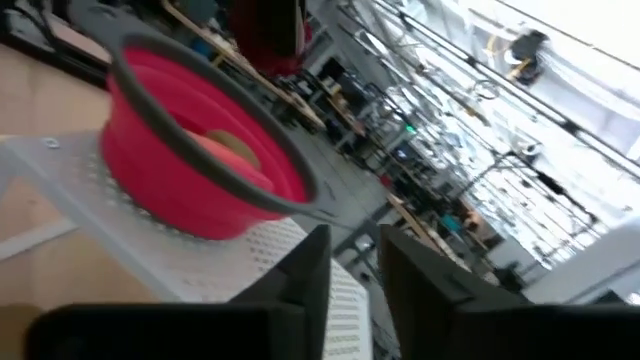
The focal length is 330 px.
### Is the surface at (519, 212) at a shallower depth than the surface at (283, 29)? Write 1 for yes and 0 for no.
0

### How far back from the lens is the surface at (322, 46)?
Depth: 5.57 m.

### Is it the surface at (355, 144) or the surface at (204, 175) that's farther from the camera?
The surface at (355, 144) is more distant.

